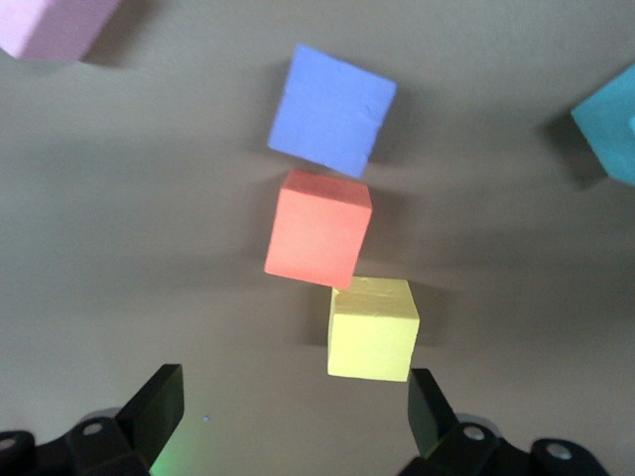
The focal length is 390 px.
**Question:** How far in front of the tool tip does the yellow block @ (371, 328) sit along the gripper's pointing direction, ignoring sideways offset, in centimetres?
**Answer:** 11.2 centimetres along the approach axis.

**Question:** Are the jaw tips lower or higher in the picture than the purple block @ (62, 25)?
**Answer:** In the picture, the jaw tips appear lower than the purple block @ (62, 25).

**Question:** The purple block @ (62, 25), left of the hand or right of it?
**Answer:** Easy: left.

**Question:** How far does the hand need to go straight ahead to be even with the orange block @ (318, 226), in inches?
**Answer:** 3.5 inches in the pointing direction.

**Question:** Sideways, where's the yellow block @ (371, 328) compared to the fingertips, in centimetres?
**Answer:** 4.7 centimetres to the right, roughly.

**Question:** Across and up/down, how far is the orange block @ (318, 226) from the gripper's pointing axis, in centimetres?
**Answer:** Move 0.9 centimetres to the right and 6.5 centimetres up.

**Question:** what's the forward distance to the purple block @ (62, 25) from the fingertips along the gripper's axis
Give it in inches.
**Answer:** Close to 3.2 inches.

